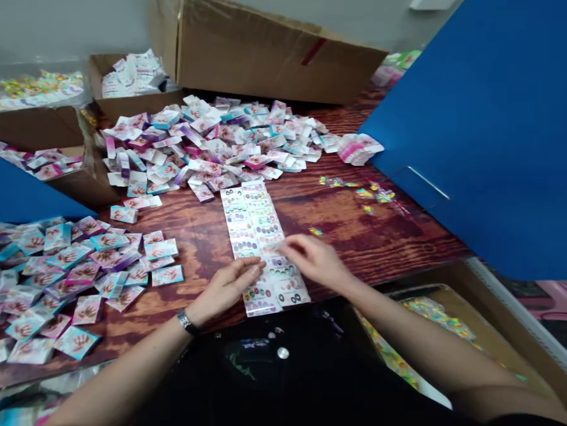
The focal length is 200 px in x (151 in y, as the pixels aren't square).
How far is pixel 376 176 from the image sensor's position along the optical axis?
2.289 feet

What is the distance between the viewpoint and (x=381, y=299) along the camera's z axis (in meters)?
0.320

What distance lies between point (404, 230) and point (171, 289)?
1.951 ft

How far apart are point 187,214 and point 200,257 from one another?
14.8 cm

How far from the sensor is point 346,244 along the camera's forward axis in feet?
1.750

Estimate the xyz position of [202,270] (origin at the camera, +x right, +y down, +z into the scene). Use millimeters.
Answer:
(-174, 165, 400)

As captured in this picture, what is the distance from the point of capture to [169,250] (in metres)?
0.355

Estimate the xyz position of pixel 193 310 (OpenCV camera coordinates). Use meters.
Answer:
(-0.124, 0.179, 0.256)

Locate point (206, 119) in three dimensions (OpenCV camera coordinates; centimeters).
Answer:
(-20.3, -32.9, 49.1)

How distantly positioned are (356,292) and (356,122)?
2.694ft

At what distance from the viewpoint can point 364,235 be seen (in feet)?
1.849

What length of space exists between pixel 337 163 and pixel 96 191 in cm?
68.1

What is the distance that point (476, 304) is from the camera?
93.2 centimetres

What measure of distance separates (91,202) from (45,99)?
48.2 cm

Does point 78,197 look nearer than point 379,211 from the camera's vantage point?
Yes

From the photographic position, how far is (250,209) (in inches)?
19.04

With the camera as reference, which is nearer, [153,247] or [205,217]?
[153,247]

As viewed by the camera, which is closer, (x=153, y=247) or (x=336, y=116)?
(x=153, y=247)

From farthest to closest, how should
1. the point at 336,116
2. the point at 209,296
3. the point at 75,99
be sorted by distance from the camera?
the point at 336,116
the point at 75,99
the point at 209,296

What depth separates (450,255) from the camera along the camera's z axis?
1.959 ft

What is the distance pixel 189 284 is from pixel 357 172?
2.076 ft

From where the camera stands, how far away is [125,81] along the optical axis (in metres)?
0.601

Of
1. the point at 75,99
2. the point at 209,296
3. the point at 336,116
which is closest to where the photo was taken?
the point at 209,296
